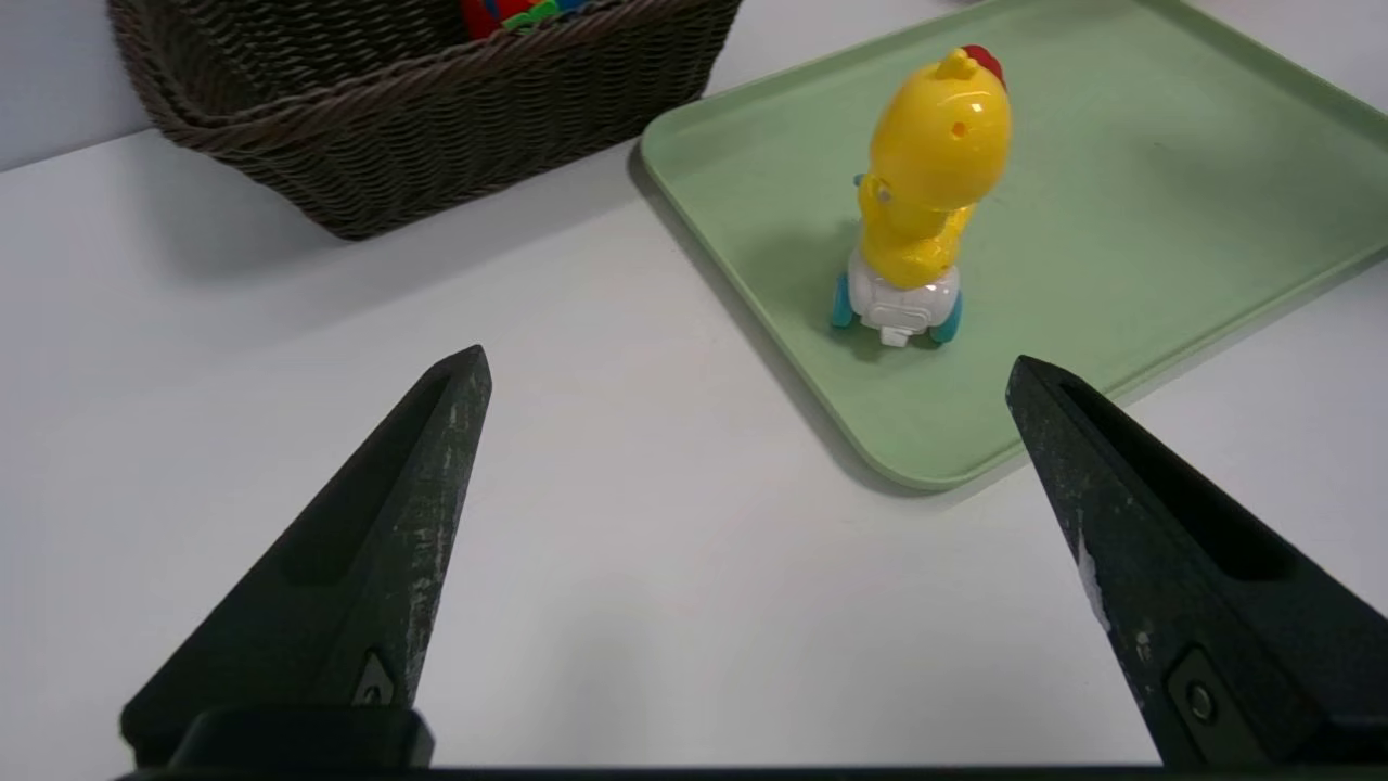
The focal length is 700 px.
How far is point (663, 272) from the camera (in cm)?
35.4
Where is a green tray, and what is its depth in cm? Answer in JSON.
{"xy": [1187, 202], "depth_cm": 36.9}
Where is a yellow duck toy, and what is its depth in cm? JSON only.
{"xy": [941, 137], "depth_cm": 24.2}
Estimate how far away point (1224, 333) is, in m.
0.315
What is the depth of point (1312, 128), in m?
0.397
